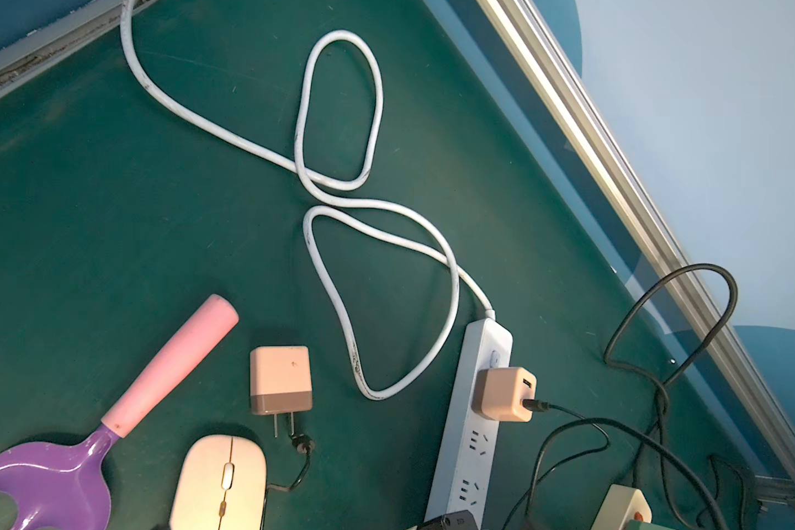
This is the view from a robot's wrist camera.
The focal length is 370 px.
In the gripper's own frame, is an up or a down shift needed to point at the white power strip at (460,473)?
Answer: Shift down.
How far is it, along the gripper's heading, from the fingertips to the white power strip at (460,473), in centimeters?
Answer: About 16.6 centimeters along the axis.
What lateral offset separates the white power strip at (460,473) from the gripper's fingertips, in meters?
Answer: Best guess: 0.099 meters right.
